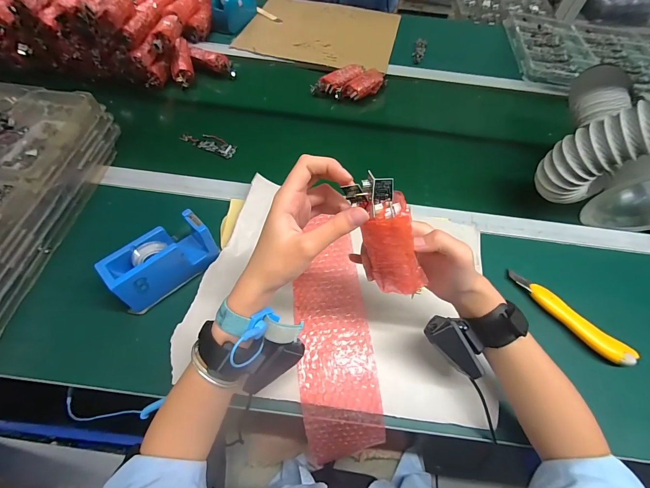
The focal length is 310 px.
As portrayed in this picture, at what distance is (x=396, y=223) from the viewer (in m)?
0.238

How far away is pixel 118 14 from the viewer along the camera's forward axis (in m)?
0.599

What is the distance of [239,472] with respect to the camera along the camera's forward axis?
517 mm

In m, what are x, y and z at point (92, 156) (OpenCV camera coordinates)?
(-0.386, -0.145, 0.516)

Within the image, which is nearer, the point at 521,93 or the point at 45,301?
the point at 45,301

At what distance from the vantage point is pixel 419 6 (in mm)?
2280

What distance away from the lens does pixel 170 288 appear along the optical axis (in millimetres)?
414

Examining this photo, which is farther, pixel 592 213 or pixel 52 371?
pixel 592 213

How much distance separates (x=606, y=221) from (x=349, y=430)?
1.769 ft

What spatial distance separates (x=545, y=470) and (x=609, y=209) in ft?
1.451

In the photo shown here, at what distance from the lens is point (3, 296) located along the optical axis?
0.392 meters

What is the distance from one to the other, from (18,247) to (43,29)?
52.1 centimetres

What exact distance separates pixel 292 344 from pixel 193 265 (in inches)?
8.16

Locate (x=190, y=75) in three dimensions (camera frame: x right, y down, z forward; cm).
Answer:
(-30.0, -37.6, 69.3)

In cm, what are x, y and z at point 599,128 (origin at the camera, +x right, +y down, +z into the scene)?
(34.9, -14.7, 39.5)

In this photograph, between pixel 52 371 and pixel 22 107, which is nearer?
pixel 52 371

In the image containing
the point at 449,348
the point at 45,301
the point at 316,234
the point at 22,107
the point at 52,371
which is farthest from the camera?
the point at 22,107

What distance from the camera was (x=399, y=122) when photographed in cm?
72.3

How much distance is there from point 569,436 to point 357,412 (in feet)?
0.677

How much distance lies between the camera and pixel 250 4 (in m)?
0.830

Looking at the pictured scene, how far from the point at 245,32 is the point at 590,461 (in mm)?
1029

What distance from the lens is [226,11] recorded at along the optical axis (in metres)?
0.769

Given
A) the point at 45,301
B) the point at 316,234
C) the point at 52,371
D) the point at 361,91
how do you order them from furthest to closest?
the point at 361,91 > the point at 45,301 > the point at 52,371 > the point at 316,234
